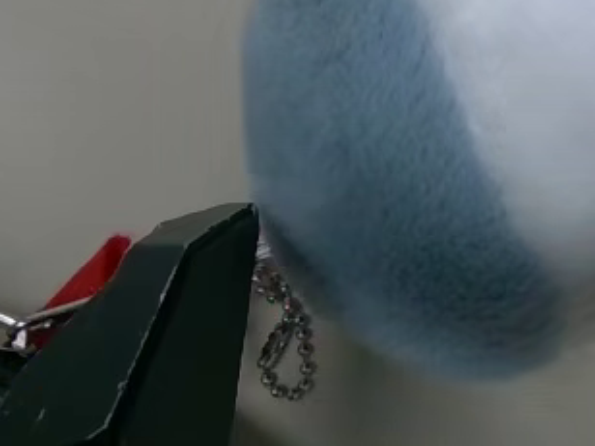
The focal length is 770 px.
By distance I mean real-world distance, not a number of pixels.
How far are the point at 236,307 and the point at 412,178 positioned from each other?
0.03 metres

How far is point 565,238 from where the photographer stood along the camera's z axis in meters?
0.08

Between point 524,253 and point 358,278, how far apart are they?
20 millimetres

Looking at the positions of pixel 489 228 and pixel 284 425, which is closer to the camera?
pixel 489 228

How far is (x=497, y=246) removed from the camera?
0.08 metres

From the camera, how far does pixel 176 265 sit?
0.251 feet

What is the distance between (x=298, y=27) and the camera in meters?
0.09

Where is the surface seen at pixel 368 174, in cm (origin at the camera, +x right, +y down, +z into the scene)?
(0.8, -0.5, 8.5)

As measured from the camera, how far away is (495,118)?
0.262 ft

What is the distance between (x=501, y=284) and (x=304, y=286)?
0.087 feet

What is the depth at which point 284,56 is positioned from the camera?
0.297 feet

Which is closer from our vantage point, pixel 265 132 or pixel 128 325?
pixel 128 325

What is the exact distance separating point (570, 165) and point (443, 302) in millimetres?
21

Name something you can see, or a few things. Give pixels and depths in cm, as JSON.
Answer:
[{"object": "plush charm", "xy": [483, 107], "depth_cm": 8.0}]

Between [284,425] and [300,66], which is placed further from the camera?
[284,425]

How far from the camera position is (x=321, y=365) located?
136 millimetres

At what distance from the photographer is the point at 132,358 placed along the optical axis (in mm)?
67

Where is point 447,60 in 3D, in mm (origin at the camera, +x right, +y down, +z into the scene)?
(16, -17, 79)
